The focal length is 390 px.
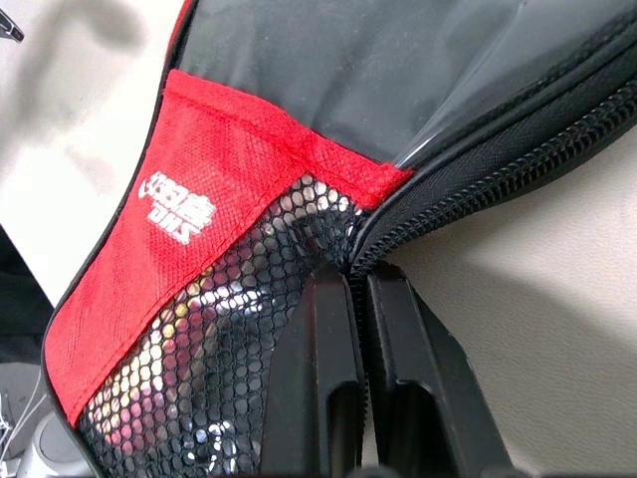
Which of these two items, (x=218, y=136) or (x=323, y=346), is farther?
(x=218, y=136)

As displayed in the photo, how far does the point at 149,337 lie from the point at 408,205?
8.7 centimetres

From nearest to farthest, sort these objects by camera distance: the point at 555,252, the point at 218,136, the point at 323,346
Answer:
the point at 323,346 → the point at 555,252 → the point at 218,136

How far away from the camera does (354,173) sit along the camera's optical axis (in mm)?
97

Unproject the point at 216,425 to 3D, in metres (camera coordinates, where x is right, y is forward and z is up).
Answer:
(-0.026, 0.103, -0.049)

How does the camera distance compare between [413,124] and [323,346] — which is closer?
[323,346]

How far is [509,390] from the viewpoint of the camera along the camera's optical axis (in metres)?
0.092

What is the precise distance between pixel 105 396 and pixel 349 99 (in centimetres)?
12.9

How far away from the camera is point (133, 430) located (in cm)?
12.3

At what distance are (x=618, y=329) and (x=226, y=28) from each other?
143 mm

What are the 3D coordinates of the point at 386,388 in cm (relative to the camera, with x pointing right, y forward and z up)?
(1.2, 6.2, -2.4)

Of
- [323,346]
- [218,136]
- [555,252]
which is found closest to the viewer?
[323,346]

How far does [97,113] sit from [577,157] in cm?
27.4

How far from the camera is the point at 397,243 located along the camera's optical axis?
86mm

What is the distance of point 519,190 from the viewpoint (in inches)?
3.12

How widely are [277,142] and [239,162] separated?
1.4cm

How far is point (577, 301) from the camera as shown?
0.088m

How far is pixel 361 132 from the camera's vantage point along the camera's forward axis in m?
0.101

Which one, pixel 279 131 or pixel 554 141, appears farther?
pixel 279 131

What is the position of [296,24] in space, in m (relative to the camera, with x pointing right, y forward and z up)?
(-0.005, 0.118, 0.065)

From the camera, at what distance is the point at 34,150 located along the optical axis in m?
0.296

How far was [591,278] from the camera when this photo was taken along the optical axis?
88 millimetres

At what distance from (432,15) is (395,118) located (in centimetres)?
2.8
